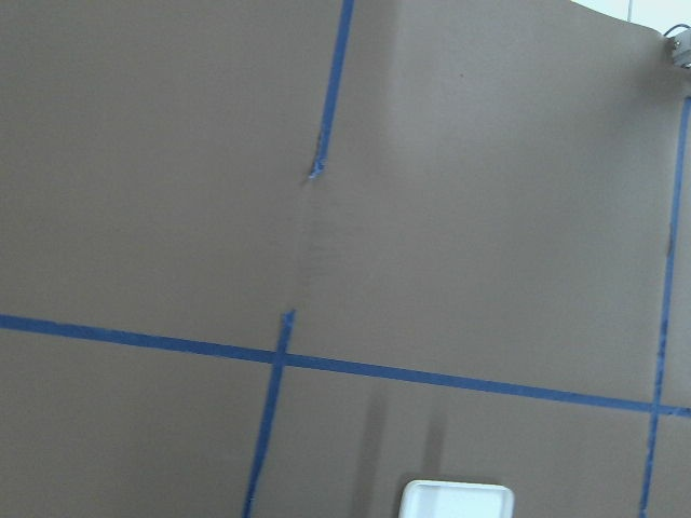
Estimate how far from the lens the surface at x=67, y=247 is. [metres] approx. 0.374 metres
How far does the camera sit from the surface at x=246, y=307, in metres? approx. 0.409 metres
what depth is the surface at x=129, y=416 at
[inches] approx. 14.9 inches
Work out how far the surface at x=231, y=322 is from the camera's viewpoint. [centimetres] approx. 40.5 centimetres
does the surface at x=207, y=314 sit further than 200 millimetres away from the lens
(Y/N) Y
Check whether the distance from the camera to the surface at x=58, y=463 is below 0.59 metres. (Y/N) Y
